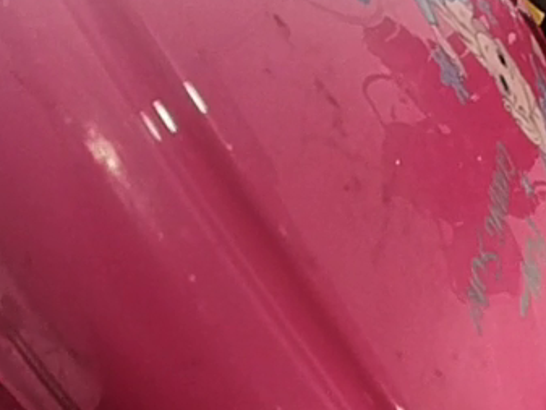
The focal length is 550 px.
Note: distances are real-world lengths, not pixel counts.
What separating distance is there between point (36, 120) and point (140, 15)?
0.026 meters

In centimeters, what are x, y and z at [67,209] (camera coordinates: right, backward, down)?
(-3.4, -8.6, 0.1)

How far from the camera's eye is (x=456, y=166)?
15.1 centimetres

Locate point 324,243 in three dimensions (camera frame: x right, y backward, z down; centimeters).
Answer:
(1.0, -10.1, 0.7)

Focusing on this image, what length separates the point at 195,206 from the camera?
87 mm

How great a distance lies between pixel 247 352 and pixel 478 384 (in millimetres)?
62

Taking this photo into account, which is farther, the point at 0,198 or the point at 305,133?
the point at 305,133

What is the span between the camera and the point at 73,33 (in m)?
0.085

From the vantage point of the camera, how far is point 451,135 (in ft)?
0.513

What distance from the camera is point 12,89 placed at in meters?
0.085

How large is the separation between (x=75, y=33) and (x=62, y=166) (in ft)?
0.073

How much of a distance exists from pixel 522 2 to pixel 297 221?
28.9cm

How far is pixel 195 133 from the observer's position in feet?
0.301

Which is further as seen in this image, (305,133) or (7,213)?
(305,133)

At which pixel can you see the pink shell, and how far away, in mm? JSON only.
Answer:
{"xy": [316, 219], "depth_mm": 102}

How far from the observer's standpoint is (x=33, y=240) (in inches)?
3.50

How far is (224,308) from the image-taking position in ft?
0.282

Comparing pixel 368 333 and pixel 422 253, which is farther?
pixel 422 253
